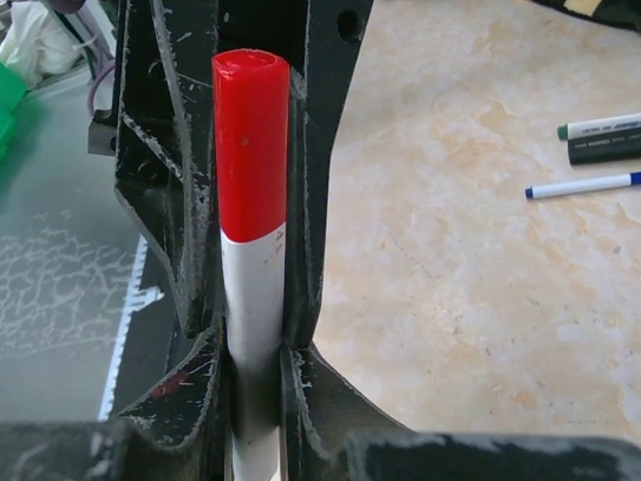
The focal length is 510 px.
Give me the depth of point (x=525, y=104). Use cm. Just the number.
48.4
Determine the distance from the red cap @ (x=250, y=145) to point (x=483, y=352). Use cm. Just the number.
32.3
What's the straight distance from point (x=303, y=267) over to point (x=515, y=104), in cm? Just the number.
43.5
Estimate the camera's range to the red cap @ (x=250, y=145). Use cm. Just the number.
8.5
